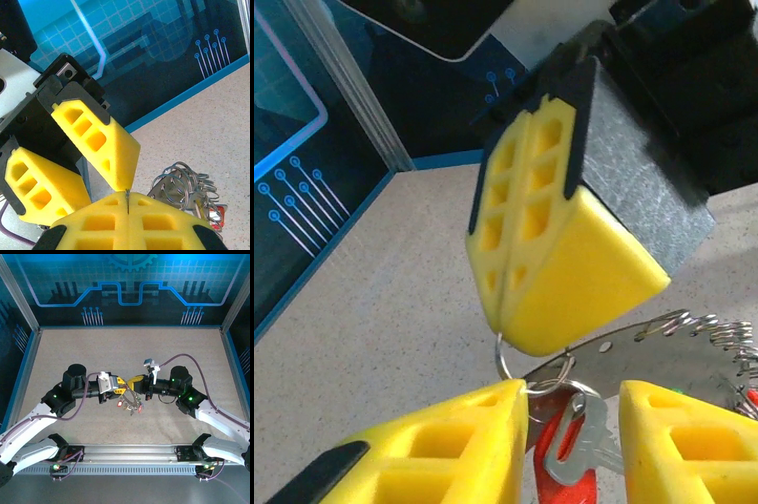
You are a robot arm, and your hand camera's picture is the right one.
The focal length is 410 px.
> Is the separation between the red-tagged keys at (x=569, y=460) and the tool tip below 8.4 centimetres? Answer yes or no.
Yes.
